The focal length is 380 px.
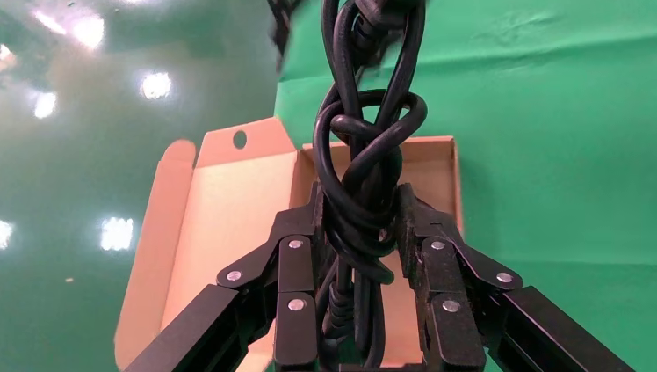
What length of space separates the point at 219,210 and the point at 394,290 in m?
0.248

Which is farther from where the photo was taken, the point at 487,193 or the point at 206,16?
the point at 206,16

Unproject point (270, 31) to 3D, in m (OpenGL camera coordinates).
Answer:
(-0.089, 0.236, -0.589)

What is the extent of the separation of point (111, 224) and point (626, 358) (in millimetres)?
620

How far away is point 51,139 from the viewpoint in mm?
646

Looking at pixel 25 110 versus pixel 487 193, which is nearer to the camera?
pixel 487 193

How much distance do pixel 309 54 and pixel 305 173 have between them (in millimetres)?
199

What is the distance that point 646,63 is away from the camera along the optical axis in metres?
0.411

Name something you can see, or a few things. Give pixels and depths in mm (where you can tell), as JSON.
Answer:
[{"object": "box", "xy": [229, 207], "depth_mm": 498}, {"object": "knotted power cord", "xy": [366, 145]}]

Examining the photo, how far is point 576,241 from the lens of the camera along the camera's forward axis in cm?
36.9

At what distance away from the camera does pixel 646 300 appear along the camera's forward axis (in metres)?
0.335

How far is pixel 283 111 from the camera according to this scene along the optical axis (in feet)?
1.733

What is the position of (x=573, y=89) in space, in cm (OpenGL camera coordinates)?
(27.9, 11.0, -42.5)

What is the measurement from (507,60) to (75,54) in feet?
2.377

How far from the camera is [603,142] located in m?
0.394

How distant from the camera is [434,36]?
1.658 ft

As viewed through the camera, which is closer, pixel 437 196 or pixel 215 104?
pixel 437 196

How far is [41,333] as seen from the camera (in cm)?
51.6
